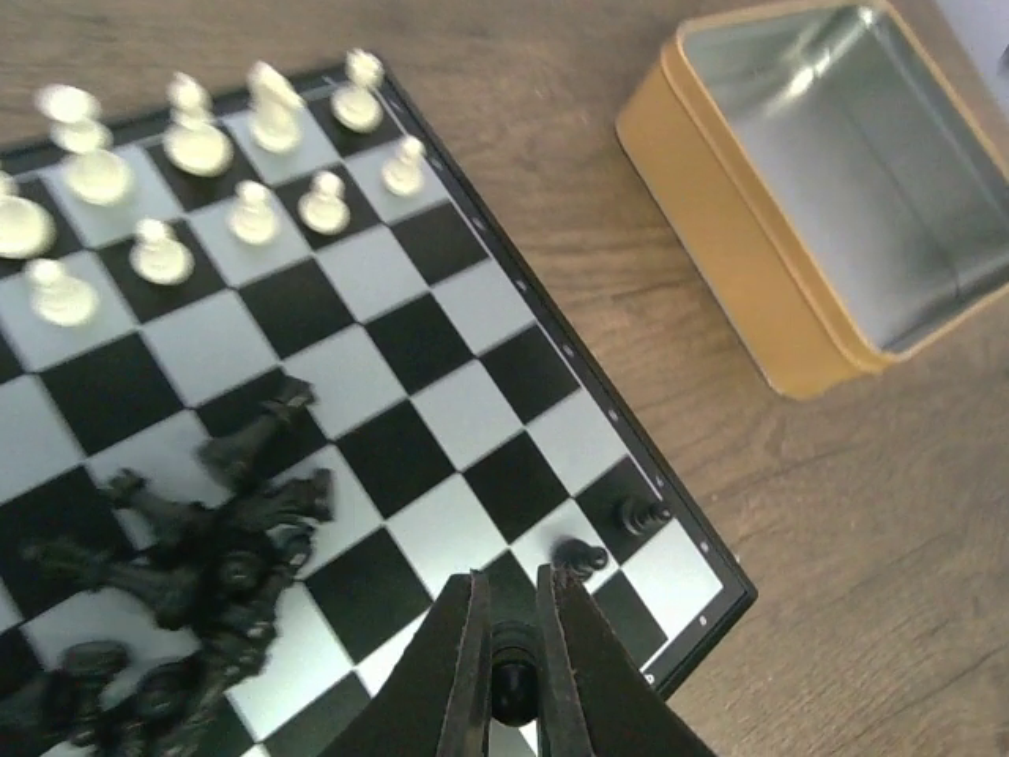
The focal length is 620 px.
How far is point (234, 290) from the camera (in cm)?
21.3
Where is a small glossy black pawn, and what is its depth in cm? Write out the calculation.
Location: (639, 516)
Endpoints: (618, 516), (672, 516)
Size in the image = 672 - 618 = 54 px
Actual size ≈ 2.1 cm
Depth = focal length · actual size / size in the image = 620 · 2.1 / 54 = 24.1 cm
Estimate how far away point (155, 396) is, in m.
0.19
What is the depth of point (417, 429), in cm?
22.0
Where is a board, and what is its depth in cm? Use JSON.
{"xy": [475, 434], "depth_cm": 22.7}
